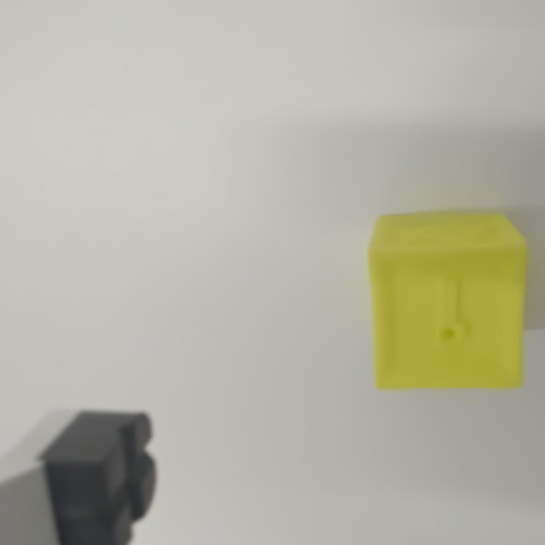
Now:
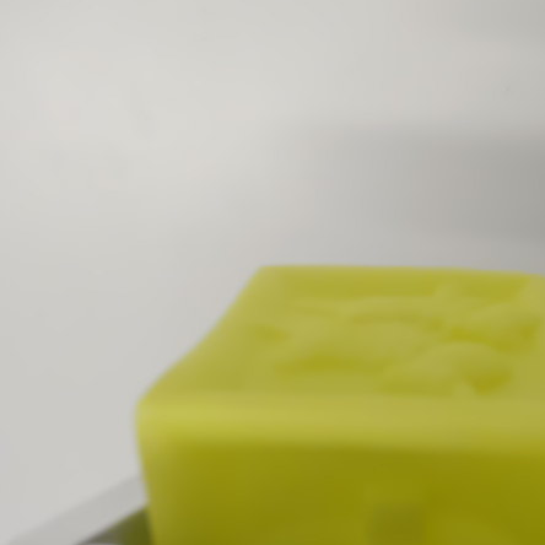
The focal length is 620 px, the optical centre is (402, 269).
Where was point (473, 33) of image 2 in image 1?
[509, 73]
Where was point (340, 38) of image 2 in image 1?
[366, 86]
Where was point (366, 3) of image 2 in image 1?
[392, 47]
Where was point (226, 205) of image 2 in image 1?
[250, 268]
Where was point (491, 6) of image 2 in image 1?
[528, 44]
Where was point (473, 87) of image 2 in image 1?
[511, 130]
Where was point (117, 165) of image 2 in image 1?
[131, 232]
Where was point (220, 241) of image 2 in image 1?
[245, 305]
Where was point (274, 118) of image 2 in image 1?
[298, 174]
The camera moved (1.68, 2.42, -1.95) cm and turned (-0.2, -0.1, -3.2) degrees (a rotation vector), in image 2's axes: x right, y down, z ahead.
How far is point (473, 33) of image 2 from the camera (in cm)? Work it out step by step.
In image 1: (509, 73)
Lens distortion: small
With the camera's turn undone = (509, 73) rotated by (0.2, 0.1, 3.2) degrees = (521, 77)
Shift in x = 521 - 473 = 48 px
Pixels from centre = 521 - 402 = 119 px
Depth = (focal length * move right - pixels from centre * move ahead) / shift = (620 * 1.68 - 119 * (-1.95)) / 48 = (1041.6 - (-232.05)) / 48 = 1273.65 / 48 = 26.5 cm
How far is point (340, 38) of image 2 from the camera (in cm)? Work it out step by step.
In image 1: (366, 86)
Lens distortion: small
With the camera's turn undone = (366, 86) rotated by (0.2, 0.1, 3.2) degrees = (377, 82)
Shift in y = 82 - 38 = 44 px
Pixels from centre = 82 - 269 = -187 px
Depth = (focal length * move down - pixels from centre * move ahead) / shift = (620 * 2.42 - (-187) * (-1.95)) / 44 = (1500.4 - 364.65) / 44 = 1135.75 / 44 = 25.8 cm
